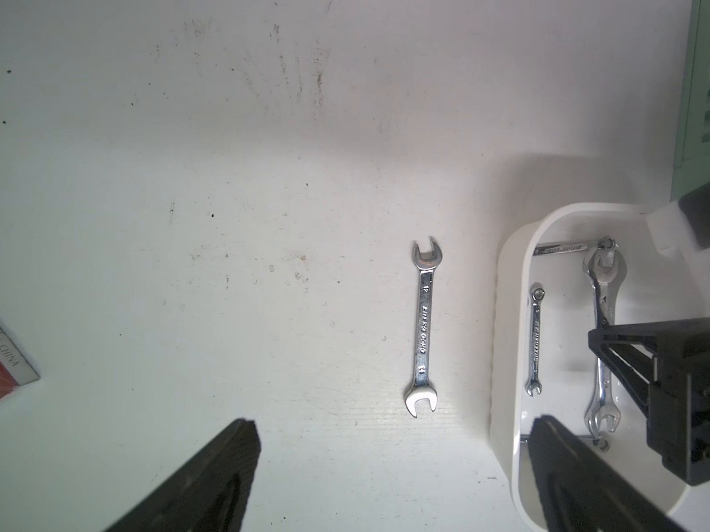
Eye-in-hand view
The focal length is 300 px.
Left or right: which way must the jaws travel to line up with the small silver wrench seen at (532, 386)? right
Is the large chrome open-end wrench seen at (420, 390) positioned less than 0.3 m from the arm's fingertips? (Y/N) Y
Along the approach direction, how far must the gripper still advance to reach the small silver wrench seen at (532, 386)? 0.146 m
